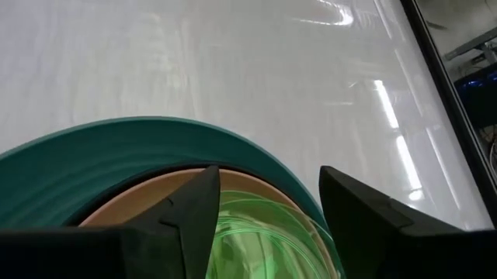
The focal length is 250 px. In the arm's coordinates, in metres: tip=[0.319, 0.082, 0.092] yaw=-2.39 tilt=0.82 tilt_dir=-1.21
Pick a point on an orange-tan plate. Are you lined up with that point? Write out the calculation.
Orange-tan plate: pixel (256, 184)
Spot straight below the gripper: (210, 209)
Gap right in the picture ~ 0.024 m
Gap up in the picture ~ 0.014 m
Picture right, in the arm's axes = (cos(yaw), sin(yaw)) = (cos(-2.39), sin(-2.39)) = (-0.731, -0.683)
Picture up, in the arm's axes = (-sin(yaw), cos(yaw)) = (0.683, -0.731)
Move = gap right * picture right + gap up * picture up = 0.024 * (-0.731, -0.683) + 0.014 * (0.683, -0.731) = (-0.008, -0.027) m
Goal = tip + move = (0.319, 0.082) + (-0.008, -0.027) = (0.311, 0.055) m
Length of the move = sqrt((-0.008)**2 + (-0.027)**2) = 0.028 m
Lined up (within 0.02 m)? 0.028 >= 0.02, so no
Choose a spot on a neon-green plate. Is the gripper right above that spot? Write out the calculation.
Neon-green plate: pixel (256, 232)
Spot straight below the gripper: (210, 209)
Gap right in the picture ~ 0.028 m
Gap up in the picture ~ -0.018 m
Picture right, in the arm's axes = (cos(yaw), sin(yaw)) = (cos(-2.39), sin(-2.39)) = (-0.731, -0.683)
Picture up, in the arm's axes = (-sin(yaw), cos(yaw)) = (0.683, -0.731)
Move = gap right * picture right + gap up * picture up = 0.028 * (-0.731, -0.683) + (-0.018) * (0.683, -0.731) = (-0.033, -0.006) m
Goal = tip + move = (0.319, 0.082) + (-0.033, -0.006) = (0.286, 0.076) m
Length of the move = sqrt((-0.033)**2 + (-0.006)**2) = 0.034 m
Lined up (within 0.02 m)? 0.034 >= 0.02, so no
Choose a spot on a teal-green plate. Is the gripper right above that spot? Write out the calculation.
Teal-green plate: pixel (116, 147)
Spot straight below the gripper: (210, 209)
Gap right in the picture ~ -0.071 m
Gap up in the picture ~ 0.029 m
Picture right, in the arm's axes = (cos(yaw), sin(yaw)) = (cos(-2.39), sin(-2.39)) = (-0.731, -0.683)
Picture up, in the arm's axes = (-sin(yaw), cos(yaw)) = (0.683, -0.731)
Move = gap right * picture right + gap up * picture up = -0.071 * (-0.731, -0.683) + 0.029 * (0.683, -0.731) = (0.072, 0.027) m
Goal = tip + move = (0.319, 0.082) + (0.072, 0.027) = (0.391, 0.109) m
Length of the move = sqrt(0.072**2 + 0.027**2) = 0.077 m
Lined up (within 0.02 m)? 0.077 >= 0.02, so no
